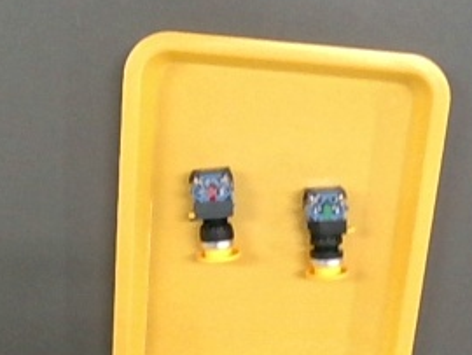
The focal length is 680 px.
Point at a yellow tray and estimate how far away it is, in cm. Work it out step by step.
Position in the image: (242, 338)
Edge pixels: (117, 220), (429, 242)
Apparent size = √((429 - 117)² + (242 - 220)²) = 313 px
Actual size ≈ 26.7 cm
Depth = focal length × actual size / apparent size = 680 × 26.7 / 313 = 58.0 cm
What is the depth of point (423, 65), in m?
0.544
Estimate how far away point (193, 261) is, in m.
0.607
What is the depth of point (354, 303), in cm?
62.2
